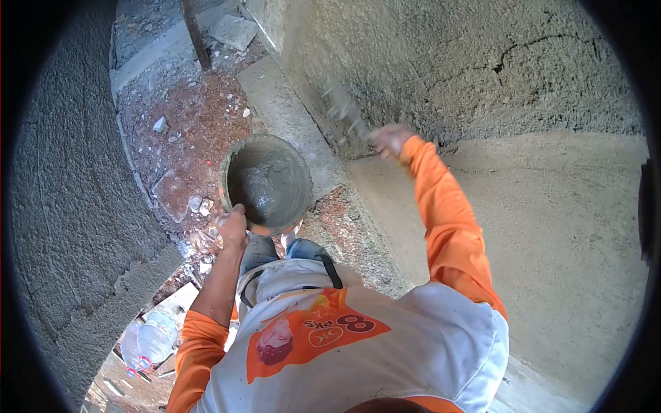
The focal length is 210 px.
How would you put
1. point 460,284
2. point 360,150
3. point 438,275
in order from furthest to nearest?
1. point 360,150
2. point 438,275
3. point 460,284

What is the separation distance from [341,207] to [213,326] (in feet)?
3.502

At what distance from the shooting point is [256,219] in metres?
0.596

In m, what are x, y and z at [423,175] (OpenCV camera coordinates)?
(0.180, -0.074, 0.395)

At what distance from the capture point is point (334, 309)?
12.20 inches

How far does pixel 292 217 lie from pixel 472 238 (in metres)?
0.416

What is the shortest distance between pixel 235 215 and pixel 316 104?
2.786 feet

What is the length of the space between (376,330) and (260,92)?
1.261m

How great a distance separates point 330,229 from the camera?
1.309 m

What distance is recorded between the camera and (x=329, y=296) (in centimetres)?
33.3

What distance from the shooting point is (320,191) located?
123.7cm

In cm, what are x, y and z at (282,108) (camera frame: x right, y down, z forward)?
(-29.4, -59.6, 109.0)

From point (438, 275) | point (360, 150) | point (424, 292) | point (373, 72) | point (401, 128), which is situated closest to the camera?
point (424, 292)

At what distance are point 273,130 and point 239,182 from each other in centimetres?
66.8

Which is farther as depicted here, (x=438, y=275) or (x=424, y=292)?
(x=438, y=275)

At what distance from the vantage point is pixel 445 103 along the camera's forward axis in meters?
0.382

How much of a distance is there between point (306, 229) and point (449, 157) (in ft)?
3.201

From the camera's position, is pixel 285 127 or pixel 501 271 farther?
pixel 285 127

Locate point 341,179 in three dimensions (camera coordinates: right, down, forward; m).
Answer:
(0.049, -0.191, 1.240)

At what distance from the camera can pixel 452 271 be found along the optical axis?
0.892 ft

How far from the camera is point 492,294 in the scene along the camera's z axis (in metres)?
0.214

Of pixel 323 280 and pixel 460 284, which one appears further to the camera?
pixel 323 280

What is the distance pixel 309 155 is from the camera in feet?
3.911
